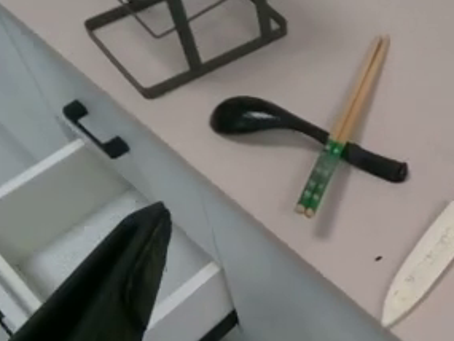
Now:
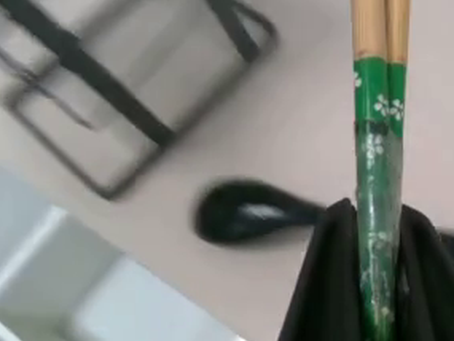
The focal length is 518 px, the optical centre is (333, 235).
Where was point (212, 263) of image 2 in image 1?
[218, 149]
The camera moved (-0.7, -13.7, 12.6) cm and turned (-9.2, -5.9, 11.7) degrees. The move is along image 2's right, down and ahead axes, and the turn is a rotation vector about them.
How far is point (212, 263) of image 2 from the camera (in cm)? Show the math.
In image 1: (218, 149)
Lens distortion: small
With the camera's turn undone = (218, 149) rotated by (9.2, 5.9, -11.7) degrees = (246, 84)
Parallax in y = 84 − 263 = -179 px
Pixels from centre = 84 − 235 = -151 px
Depth = (focal length × move down − pixels from centre × move ahead) / parallax = (518 × (-13.7) − (-151) × 12.6) / (-179) = (-7096.6 − (-1902.6)) / (-179) = -5194 / (-179) = 29.0 cm
